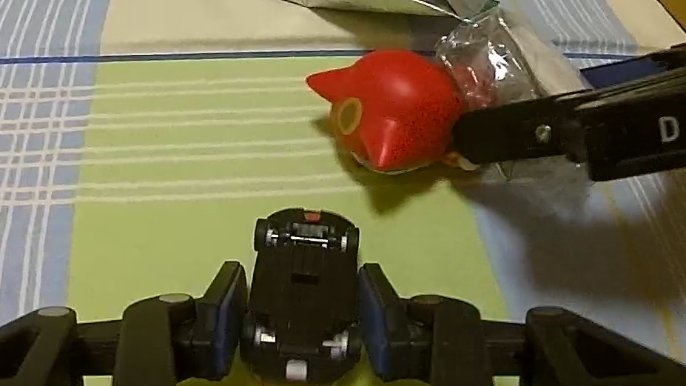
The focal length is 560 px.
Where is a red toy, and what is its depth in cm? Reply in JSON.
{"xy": [395, 104], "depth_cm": 18.1}
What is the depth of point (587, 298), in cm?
18.2
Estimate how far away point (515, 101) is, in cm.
17.8
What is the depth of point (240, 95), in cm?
22.5
